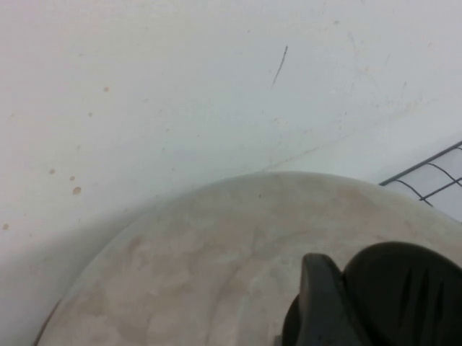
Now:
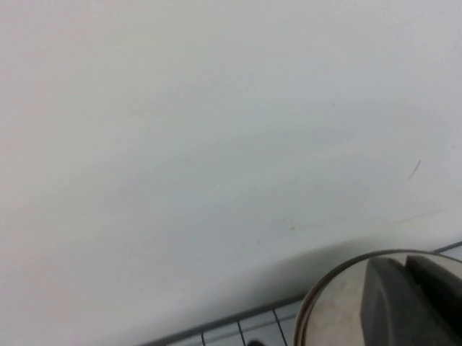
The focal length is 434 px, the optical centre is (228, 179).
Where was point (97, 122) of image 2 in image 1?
out of view
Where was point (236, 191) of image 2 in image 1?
out of view
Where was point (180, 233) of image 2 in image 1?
out of view
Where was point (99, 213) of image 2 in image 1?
out of view
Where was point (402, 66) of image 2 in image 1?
out of view
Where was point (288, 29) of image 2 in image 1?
out of view
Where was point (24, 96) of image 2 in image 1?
out of view
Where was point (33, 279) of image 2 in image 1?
out of view
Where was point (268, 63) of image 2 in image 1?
out of view
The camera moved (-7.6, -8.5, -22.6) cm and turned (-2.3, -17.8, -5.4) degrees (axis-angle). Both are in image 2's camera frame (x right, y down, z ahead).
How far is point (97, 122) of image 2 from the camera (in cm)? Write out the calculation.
Same point in image 1: out of view, so can't triangulate
Depth ≈ 31.6 cm
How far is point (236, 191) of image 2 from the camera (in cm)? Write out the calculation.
Same point in image 1: out of view, so can't triangulate
Depth ≈ 41.0 cm
